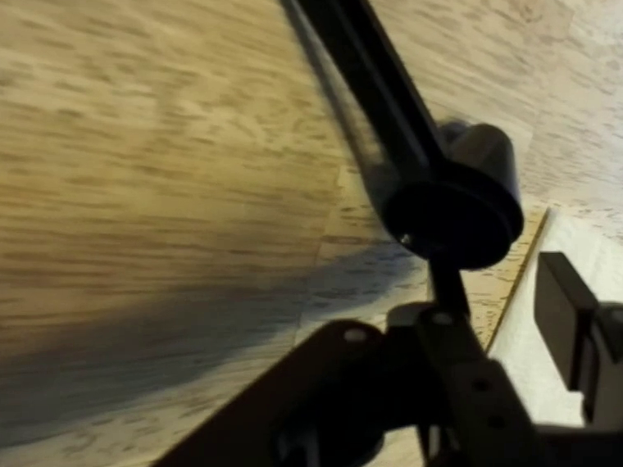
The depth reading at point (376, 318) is 17.6 cm.
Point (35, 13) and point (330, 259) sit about 8.5 cm from each other.
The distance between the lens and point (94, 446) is 13.4 cm.
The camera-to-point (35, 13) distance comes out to 10.0 cm.
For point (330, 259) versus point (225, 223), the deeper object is point (330, 259).
